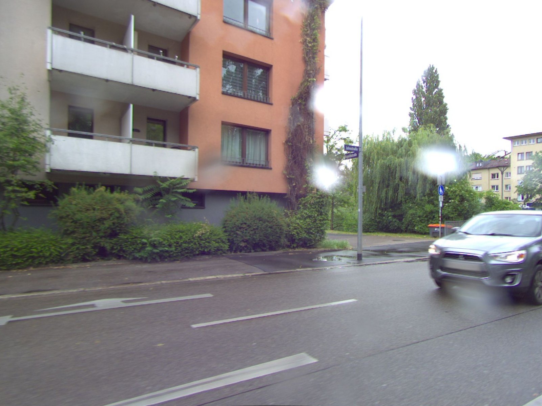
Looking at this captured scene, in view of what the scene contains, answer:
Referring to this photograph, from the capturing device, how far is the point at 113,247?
9775mm

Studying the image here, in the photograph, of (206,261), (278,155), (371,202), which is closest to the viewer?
(206,261)

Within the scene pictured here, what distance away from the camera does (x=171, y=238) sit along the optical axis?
10416mm

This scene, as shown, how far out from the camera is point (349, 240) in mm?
17892

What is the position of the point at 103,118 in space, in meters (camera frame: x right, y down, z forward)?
(-5.95, -2.89, 11.94)

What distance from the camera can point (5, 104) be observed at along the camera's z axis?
9.60 m

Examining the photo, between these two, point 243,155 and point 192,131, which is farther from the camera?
point 243,155

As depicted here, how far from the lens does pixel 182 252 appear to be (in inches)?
418

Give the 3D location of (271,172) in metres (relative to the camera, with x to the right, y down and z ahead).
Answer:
(0.04, -1.29, 14.63)

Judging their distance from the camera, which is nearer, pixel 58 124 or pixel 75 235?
pixel 75 235

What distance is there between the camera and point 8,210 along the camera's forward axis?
32.7 feet

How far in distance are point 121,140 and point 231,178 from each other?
4.25 m

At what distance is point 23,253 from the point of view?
8.56 meters

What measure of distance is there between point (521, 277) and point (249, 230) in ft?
25.9

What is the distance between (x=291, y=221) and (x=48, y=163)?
26.9ft

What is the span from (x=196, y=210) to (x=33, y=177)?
5313 mm

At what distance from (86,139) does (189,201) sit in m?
4.47

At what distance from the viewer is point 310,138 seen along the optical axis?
15541 mm

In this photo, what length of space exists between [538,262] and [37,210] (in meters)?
12.7

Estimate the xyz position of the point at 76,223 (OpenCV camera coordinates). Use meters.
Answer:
(-5.28, 0.53, 9.08)

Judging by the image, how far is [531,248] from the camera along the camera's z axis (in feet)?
19.1

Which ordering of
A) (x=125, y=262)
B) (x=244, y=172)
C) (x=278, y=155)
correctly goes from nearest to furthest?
(x=125, y=262)
(x=244, y=172)
(x=278, y=155)

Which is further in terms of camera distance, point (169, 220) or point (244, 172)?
point (244, 172)
